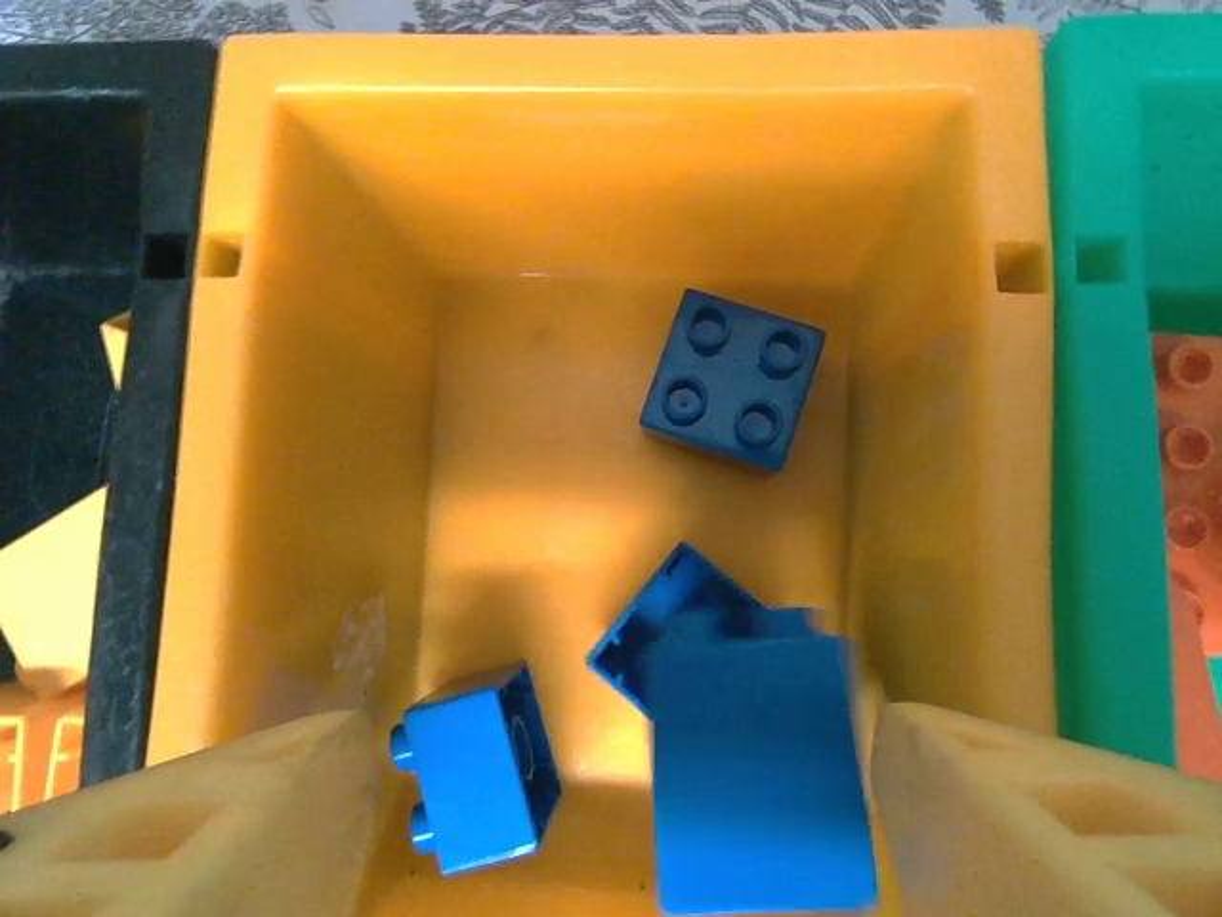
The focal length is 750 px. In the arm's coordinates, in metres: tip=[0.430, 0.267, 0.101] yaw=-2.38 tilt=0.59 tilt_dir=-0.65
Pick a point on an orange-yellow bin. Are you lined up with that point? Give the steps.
Orange-yellow bin: pixel (455, 234)
Going straight down, the gripper lands at: (636, 715)
Offset right in the picture ≈ -0.038 m
Offset up in the picture ≈ 0.090 m
Picture right, in the arm's axes = (cos(yaw), sin(yaw)) = (cos(-2.38), sin(-2.38)) = (-0.724, -0.690)
Picture up, in the arm's axes = (-sin(yaw), cos(yaw)) = (0.690, -0.724)
Move = offset right * picture right + offset up * picture up = -0.038 * (-0.724, -0.690) + 0.090 * (0.690, -0.724) = (0.090, -0.039) m
New position = tip + move = (0.430, 0.267) + (0.090, -0.039) = (0.520, 0.228) m
Length of the move = sqrt(0.090^2 + (-0.039)^2) = 0.098 m
Lined up (within 0.02 m)? 0.098 >= 0.02, so no
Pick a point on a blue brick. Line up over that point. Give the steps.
Blue brick: pixel (760, 822)
Going straight down, the gripper lands at: (636, 715)
Offset right in the picture ≈ 0.017 m
Offset up in the picture ≈ -0.014 m
Picture right, in the arm's axes = (cos(yaw), sin(yaw)) = (cos(-2.38), sin(-2.38)) = (-0.724, -0.690)
Picture up, in the arm's axes = (-sin(yaw), cos(yaw)) = (0.690, -0.724)
Move = offset right * picture right + offset up * picture up = 0.017 * (-0.724, -0.690) + (-0.014) * (0.690, -0.724) = (-0.022, -0.002) m
New position = tip + move = (0.430, 0.267) + (-0.022, -0.002) = (0.408, 0.265) m
Length of the move = sqrt((-0.022)^2 + (-0.002)^2) = 0.022 m
Already lined up (within 0.02 m)? 0.022 >= 0.02, so no
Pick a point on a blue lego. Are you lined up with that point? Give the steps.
Blue lego: pixel (736, 367)
Going straight down, the gripper lands at: (636, 715)
Offset right in the picture ≈ 0.019 m
Offset up in the picture ≈ 0.062 m
Picture right, in the arm's axes = (cos(yaw), sin(yaw)) = (cos(-2.38), sin(-2.38)) = (-0.724, -0.690)
Picture up, in the arm's axes = (-sin(yaw), cos(yaw)) = (0.690, -0.724)
Move = offset right * picture right + offset up * picture up = 0.019 * (-0.724, -0.690) + 0.062 * (0.690, -0.724) = (0.029, -0.058) m
New position = tip + move = (0.430, 0.267) + (0.029, -0.058) = (0.459, 0.209) m
Length of the move = sqrt(0.029^2 + (-0.058)^2) = 0.065 m
Lined up (within 0.02 m)? 0.065 >= 0.02, so no
